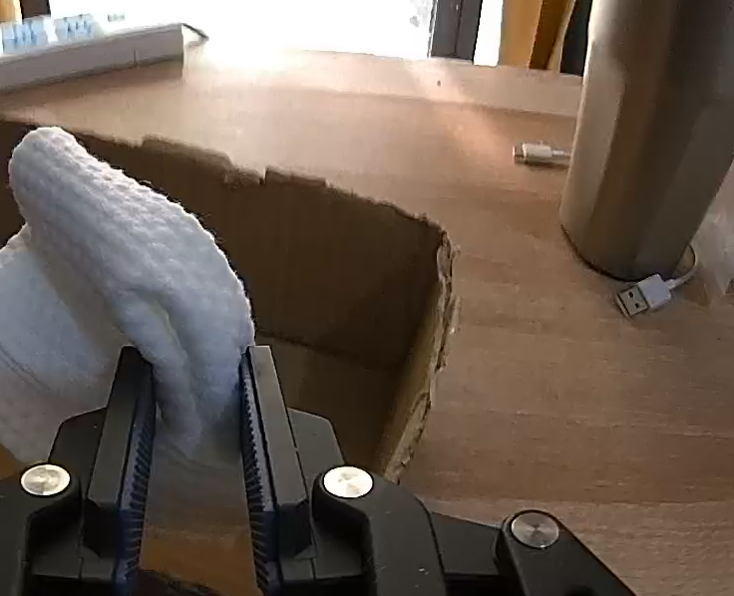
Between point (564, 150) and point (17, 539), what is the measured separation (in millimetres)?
365

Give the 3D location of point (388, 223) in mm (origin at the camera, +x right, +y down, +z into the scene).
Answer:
(7, -23, 190)

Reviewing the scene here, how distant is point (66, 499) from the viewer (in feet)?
0.232

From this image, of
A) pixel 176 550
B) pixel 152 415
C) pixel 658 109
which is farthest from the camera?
pixel 658 109

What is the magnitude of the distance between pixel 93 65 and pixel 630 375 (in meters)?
0.388

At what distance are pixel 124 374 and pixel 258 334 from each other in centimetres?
12.7

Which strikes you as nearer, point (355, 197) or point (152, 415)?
point (152, 415)

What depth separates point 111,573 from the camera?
0.213ft

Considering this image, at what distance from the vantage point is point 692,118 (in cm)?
21.7

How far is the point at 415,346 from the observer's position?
194 millimetres

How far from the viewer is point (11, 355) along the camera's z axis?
0.118 meters

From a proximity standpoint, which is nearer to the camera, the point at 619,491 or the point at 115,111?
the point at 619,491

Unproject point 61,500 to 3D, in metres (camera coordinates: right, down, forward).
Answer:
(-0.038, 0.028, 0.070)

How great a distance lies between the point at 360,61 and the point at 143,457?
1.293 feet

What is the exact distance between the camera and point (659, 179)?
0.242m

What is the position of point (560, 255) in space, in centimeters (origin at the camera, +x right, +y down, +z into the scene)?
(9.6, -1.8, 29.2)

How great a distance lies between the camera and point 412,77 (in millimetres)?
418

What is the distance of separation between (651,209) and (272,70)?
27.8 cm

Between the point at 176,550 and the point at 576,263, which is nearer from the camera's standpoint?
the point at 176,550

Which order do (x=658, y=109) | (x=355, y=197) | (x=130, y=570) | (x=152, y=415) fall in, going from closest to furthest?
(x=130, y=570) → (x=152, y=415) → (x=355, y=197) → (x=658, y=109)

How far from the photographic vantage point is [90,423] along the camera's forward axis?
3.58 inches

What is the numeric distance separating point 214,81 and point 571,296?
0.272 meters

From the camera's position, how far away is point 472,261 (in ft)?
0.927
